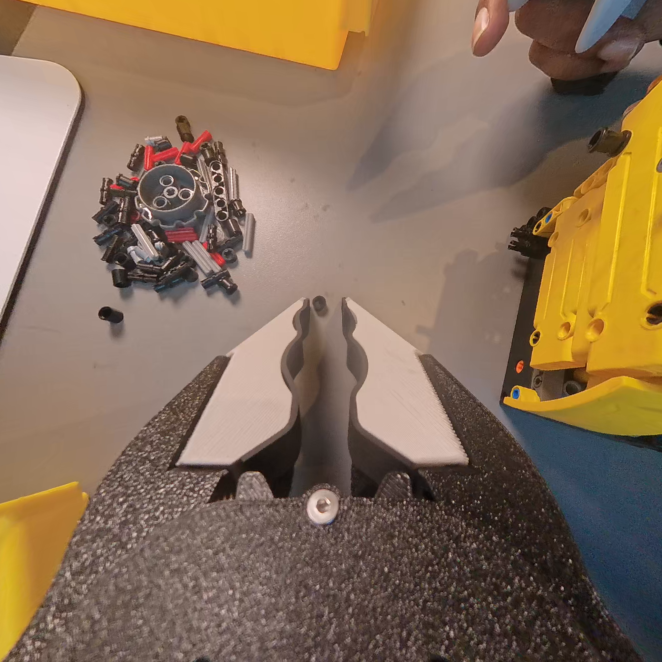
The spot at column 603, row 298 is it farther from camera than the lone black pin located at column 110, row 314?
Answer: No.
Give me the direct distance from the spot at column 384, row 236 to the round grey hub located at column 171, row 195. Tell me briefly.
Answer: Looks like 12.4 cm.
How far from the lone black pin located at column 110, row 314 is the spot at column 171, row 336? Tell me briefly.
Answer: 3.1 cm or so.
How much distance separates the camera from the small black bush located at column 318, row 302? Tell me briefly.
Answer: Close to 15.6 cm.
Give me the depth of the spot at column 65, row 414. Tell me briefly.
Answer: 14.1 cm.
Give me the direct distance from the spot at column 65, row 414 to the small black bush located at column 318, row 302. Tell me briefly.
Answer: Straight line: 14.1 cm.
